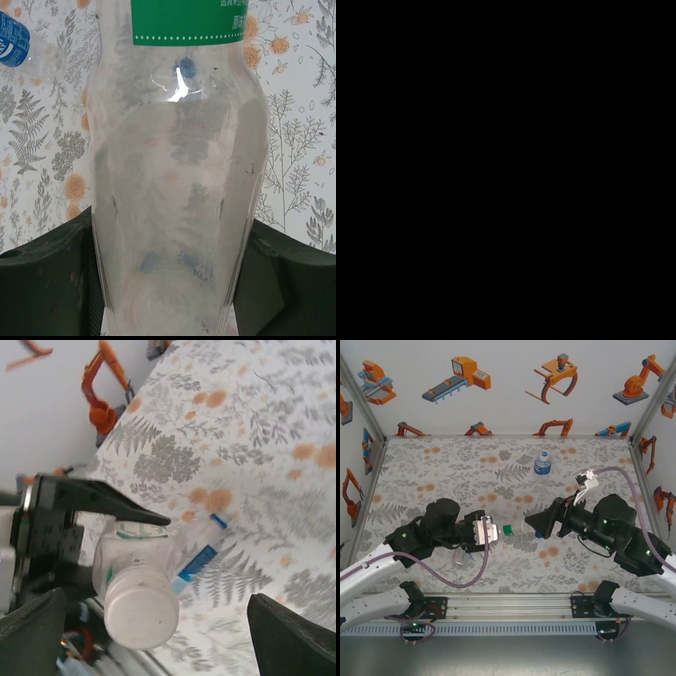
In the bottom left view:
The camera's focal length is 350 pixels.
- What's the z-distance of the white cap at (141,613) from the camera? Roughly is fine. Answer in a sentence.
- That's 183 mm.
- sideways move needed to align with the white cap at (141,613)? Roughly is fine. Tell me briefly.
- Roughly 8 mm to the left.
